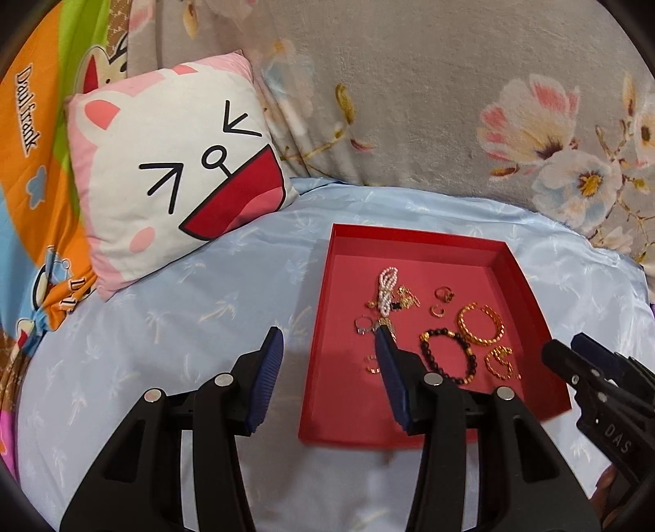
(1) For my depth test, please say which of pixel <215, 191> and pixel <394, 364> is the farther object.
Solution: Pixel <215, 191>.
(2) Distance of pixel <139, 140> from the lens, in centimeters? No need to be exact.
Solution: 23 centimetres.
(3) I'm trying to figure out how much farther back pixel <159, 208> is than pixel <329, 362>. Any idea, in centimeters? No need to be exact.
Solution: 4 centimetres.
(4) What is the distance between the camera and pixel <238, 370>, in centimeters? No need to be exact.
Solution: 8 centimetres.
